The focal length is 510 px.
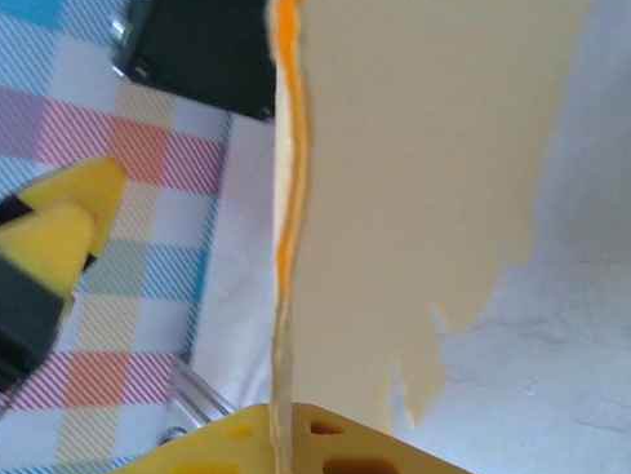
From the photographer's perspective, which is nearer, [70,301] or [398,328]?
[70,301]

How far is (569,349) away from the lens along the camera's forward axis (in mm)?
334

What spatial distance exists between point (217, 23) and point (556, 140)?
0.332m

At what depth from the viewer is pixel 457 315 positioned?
403 millimetres

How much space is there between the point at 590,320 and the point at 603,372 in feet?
0.102

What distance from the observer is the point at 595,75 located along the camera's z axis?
34.5cm

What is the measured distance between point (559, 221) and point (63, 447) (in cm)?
72.2

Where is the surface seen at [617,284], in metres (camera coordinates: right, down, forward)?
(0.181, 0.029, 0.318)

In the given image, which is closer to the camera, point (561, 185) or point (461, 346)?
point (561, 185)

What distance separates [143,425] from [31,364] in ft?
2.075

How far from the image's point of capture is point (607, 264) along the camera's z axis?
1.064 feet

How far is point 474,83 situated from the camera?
0.373 metres

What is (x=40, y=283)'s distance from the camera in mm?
206

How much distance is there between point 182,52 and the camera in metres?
0.513

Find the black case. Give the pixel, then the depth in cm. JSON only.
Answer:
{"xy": [209, 34], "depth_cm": 50.8}

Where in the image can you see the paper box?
[436,111]

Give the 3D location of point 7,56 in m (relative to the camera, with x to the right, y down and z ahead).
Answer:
(-0.393, -0.231, 0.614)

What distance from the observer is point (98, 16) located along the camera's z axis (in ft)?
2.221

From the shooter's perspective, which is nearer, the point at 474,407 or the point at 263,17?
the point at 474,407
